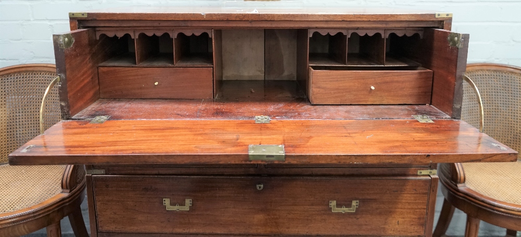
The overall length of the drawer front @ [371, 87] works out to 0.30 m.
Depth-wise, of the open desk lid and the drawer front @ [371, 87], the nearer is the open desk lid.
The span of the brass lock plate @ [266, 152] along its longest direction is 0.07 m.
